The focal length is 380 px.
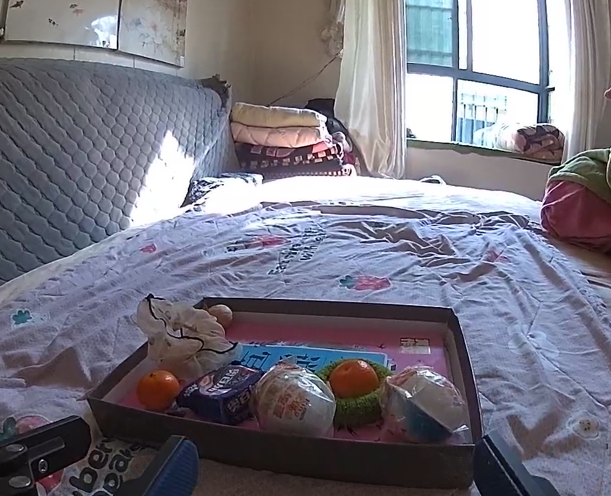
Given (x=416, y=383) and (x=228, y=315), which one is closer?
(x=416, y=383)

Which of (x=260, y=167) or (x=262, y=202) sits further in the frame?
(x=260, y=167)

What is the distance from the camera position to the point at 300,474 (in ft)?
0.713

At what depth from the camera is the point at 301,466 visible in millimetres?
214

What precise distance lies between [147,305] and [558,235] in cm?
94.7

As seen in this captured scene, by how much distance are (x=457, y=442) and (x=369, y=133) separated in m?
2.642

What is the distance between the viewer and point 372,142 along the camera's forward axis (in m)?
2.648

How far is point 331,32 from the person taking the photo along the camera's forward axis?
2592 mm

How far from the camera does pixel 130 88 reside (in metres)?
1.165

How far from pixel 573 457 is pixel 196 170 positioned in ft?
5.231

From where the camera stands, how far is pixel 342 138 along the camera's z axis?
2.274m

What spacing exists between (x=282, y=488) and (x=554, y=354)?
1.078ft

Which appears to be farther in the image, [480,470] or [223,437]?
[223,437]

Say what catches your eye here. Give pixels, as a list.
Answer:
- tray (466, 372)

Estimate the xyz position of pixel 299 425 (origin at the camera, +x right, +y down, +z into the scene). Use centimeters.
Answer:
(-0.5, 10.8, 21.5)

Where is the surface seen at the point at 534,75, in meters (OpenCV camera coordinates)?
(2.116, -1.840, 2.952)

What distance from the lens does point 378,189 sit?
1463mm

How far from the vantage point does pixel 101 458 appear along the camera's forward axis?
0.225 metres
